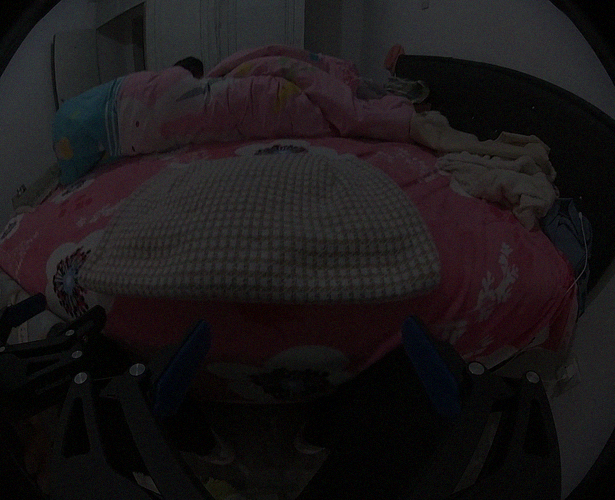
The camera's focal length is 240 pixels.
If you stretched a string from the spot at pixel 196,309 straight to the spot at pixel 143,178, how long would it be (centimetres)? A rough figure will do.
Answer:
45
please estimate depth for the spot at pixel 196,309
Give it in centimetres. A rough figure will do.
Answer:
25
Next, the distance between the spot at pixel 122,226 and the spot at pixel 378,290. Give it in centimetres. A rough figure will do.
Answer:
36
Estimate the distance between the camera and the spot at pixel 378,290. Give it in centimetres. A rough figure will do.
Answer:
23
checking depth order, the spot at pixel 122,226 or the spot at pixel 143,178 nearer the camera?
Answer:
spot at pixel 122,226
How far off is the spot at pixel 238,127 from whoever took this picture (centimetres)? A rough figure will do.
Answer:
62
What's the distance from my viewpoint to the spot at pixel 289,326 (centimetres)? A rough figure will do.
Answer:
26
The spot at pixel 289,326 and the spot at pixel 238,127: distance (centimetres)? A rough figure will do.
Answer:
61
